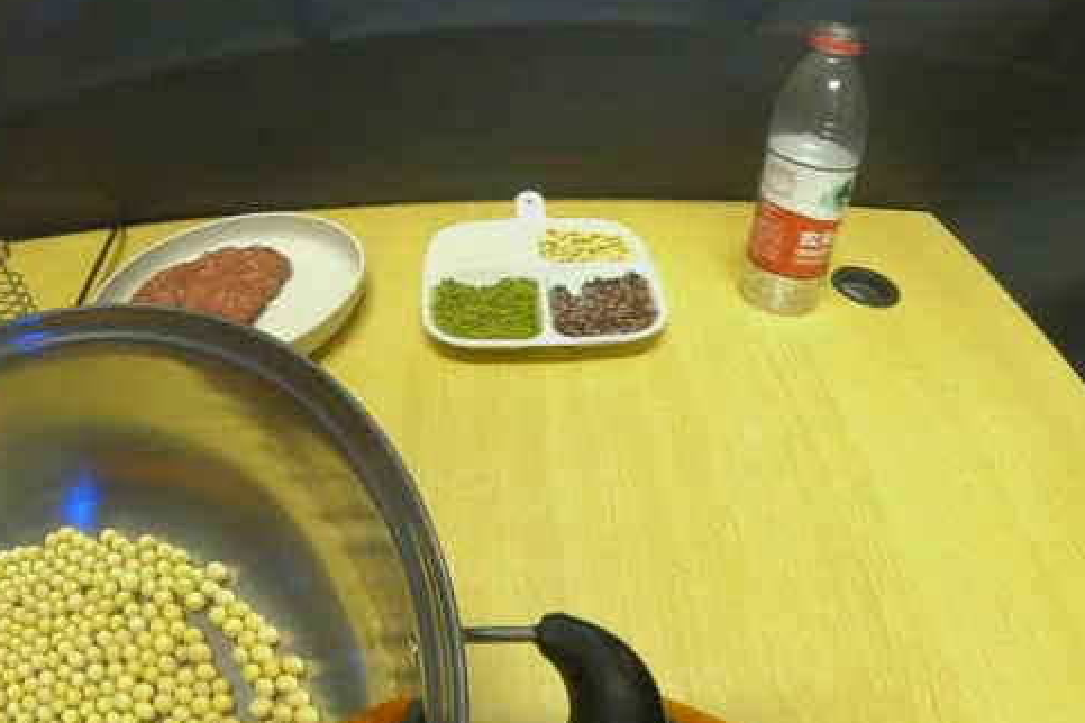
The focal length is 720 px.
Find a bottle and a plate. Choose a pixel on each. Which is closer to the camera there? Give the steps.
Bottle: at (825, 97), depth ≈ 36.6 cm
Plate: at (484, 254), depth ≈ 51.3 cm
Compare the depths: 36.6 < 51.3
Closer to the camera: bottle
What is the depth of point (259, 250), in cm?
50.9
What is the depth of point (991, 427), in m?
0.375
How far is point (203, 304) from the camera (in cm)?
45.6
